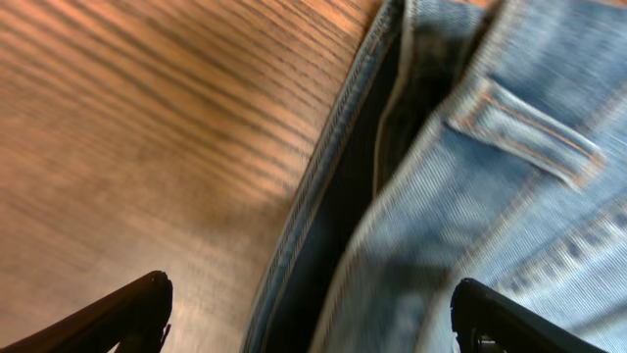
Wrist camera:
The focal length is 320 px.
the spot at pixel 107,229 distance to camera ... 0.130 m
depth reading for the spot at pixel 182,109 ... 0.127 m
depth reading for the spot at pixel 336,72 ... 0.134 m
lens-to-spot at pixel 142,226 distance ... 0.132 m
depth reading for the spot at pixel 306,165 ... 0.138 m
